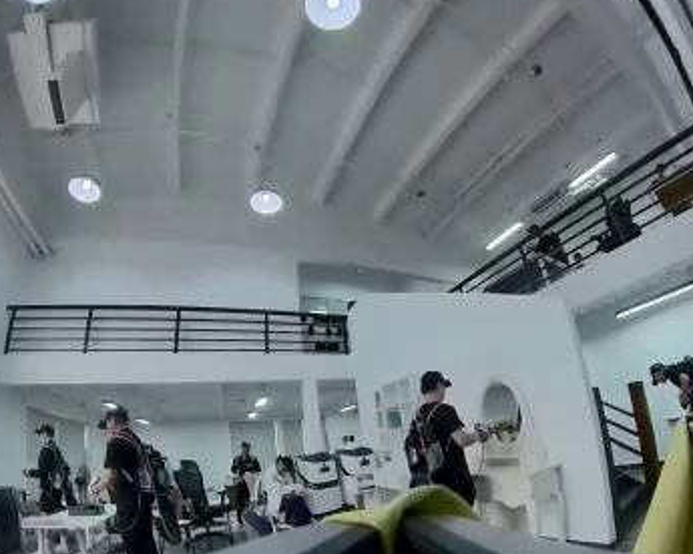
In this picture, how far from the camera is point (601, 356)? No need to be exact.
3.6 meters
In this picture, how far from the camera is point (195, 470)? No need to be exact.
3.0 meters
In this picture, how far from the camera is point (326, 147)? No need to be exact.
5.7 meters
In this picture, how far from the camera is point (133, 382)? No need to be exact.
3.8 meters
In this picture, how far from the camera is point (274, 137)? No need to be exact.
5.4 meters
In this picture, how far from the camera is point (505, 350)? No need to be exact.
2.4 meters
